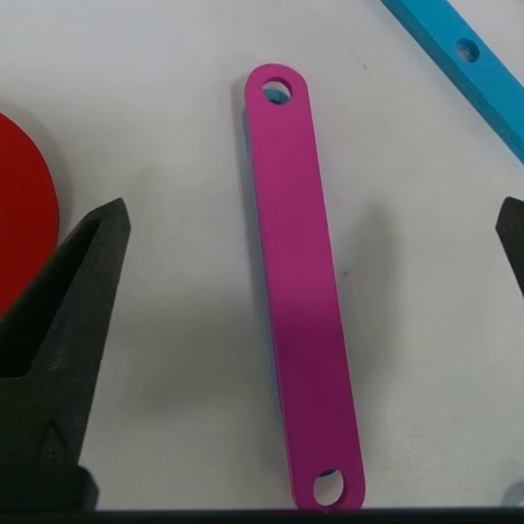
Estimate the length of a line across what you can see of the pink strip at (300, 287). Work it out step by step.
Real span ≈ 2.1 cm
Opposite edges: (265, 292), (336, 282)
Apparent span = √((336 − 265)² + (292 − 282)²) = 72 px
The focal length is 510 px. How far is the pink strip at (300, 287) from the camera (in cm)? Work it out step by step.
Depth = focal length × real span ÷ apparent span = 510 × 2.1 ÷ 72 = 14.9 cm
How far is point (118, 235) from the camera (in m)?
0.116
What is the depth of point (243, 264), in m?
0.151
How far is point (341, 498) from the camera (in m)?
0.135
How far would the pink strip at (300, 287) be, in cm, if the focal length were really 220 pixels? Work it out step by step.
Depth = focal length × real span ÷ apparent span = 220 × 2.1 ÷ 72 = 6.4 cm
